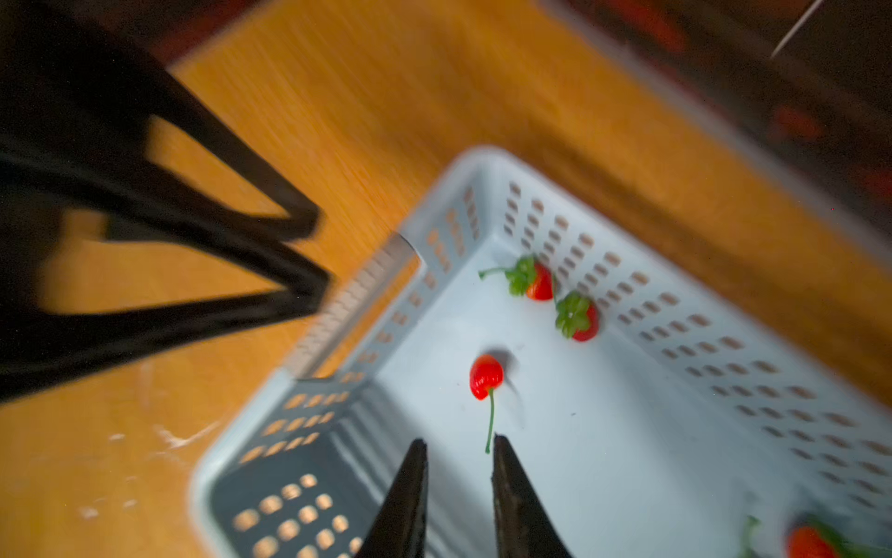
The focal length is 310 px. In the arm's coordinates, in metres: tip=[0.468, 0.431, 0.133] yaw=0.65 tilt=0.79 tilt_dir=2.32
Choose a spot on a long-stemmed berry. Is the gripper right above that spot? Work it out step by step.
Long-stemmed berry: at (486, 377)
Spot straight below the gripper: (449, 456)
Gap right in the picture ≈ 0.015 m
Gap up in the picture ≈ 0.024 m
Picture right, in the arm's axes = (cos(yaw), sin(yaw)) = (cos(0.65), sin(0.65)) = (0.796, 0.605)
Picture up, in the arm's axes = (-sin(yaw), cos(yaw)) = (-0.605, 0.796)
Move = gap right * picture right + gap up * picture up = 0.015 * (0.796, 0.605) + 0.024 * (-0.605, 0.796) = (-0.003, 0.028) m
Goal = tip + move = (0.468, 0.431) + (-0.003, 0.028) = (0.465, 0.459) m
Length of the move = sqrt((-0.003)^2 + 0.028^2) = 0.028 m
Lined up (within 0.02 m)? 0.028 >= 0.02, so no
